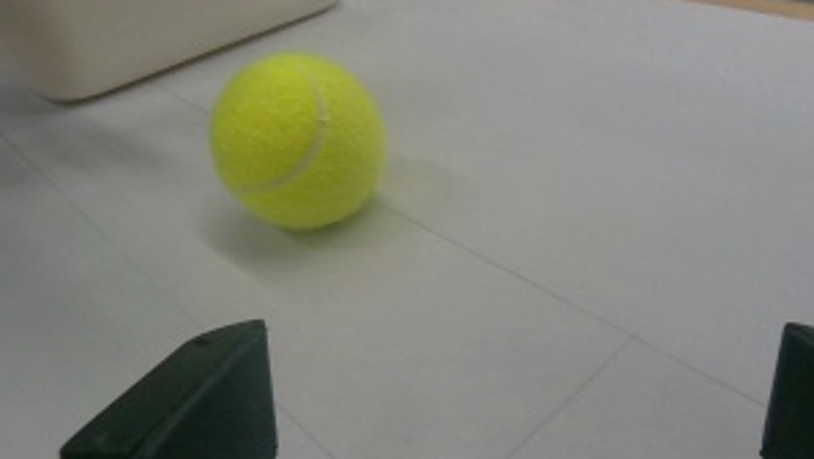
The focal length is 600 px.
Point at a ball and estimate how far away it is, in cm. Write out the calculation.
Location: (296, 140)
Endpoints: (234, 77), (361, 204)
Size in the image = sqrt((361 - 234)^2 + (204 - 77)^2) = 180 px
Real size: about 6.4 cm
Depth = focal length * real size / size in the image = 600 * 6.4 / 180 = 21.3 cm
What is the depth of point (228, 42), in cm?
41.0
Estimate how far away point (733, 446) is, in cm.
15.9
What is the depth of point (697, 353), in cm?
18.4
